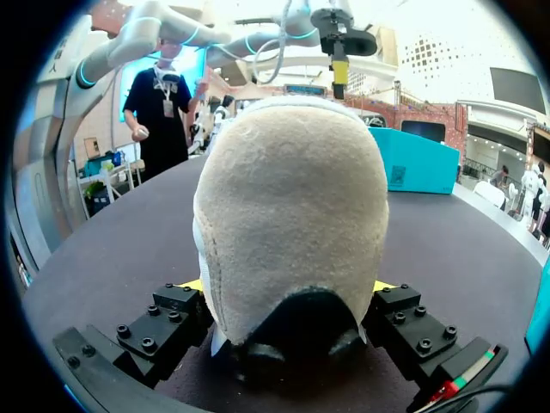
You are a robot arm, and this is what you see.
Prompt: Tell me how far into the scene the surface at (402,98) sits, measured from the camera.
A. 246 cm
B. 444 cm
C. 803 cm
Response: B

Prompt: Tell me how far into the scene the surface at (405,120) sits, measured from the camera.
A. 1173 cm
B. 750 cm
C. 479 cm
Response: C

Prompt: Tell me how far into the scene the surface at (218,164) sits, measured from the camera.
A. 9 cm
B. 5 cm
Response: B

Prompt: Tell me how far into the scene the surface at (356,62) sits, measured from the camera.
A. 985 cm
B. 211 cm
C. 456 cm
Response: C

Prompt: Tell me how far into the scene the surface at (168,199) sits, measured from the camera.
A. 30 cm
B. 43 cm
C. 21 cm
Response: A

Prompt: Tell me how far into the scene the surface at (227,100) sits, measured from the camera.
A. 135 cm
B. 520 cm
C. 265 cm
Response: C

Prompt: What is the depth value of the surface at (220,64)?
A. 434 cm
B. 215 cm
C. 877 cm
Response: A

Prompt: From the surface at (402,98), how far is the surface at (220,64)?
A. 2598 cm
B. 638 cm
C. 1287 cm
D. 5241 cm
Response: B

